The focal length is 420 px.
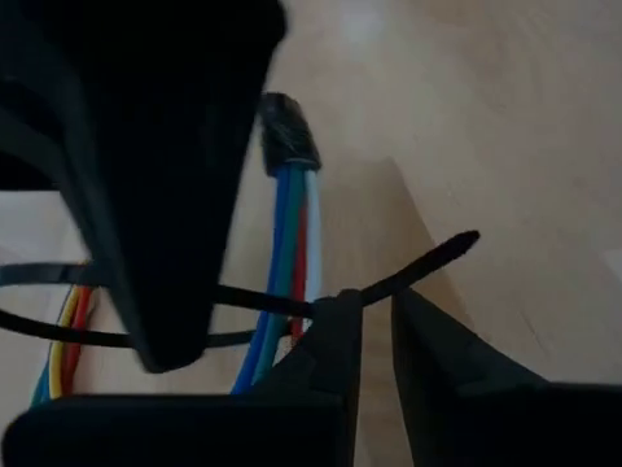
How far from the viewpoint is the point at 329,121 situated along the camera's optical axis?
0.693 feet

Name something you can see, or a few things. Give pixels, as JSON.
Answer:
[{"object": "thin black plastic zip tie", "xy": [110, 308]}]

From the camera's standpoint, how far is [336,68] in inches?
9.19

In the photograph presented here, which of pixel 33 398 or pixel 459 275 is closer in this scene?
pixel 459 275

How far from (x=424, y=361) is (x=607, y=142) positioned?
0.104 m

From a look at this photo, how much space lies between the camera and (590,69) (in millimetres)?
147

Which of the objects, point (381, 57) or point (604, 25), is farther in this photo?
point (381, 57)

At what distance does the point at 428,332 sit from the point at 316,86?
7.35 inches

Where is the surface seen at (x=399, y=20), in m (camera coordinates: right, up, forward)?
(0.049, 0.117, 0.227)

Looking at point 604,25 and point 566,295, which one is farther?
point 604,25

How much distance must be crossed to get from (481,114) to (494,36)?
4.9 centimetres

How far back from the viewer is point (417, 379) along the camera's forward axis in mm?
80

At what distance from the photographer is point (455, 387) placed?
0.062 meters

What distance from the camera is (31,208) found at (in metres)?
0.338

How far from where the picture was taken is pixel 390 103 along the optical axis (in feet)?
0.645

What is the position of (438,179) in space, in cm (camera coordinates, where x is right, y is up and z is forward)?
(4.9, 2.1, 15.8)

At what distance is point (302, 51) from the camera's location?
0.259 metres

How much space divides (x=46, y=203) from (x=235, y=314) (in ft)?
0.778
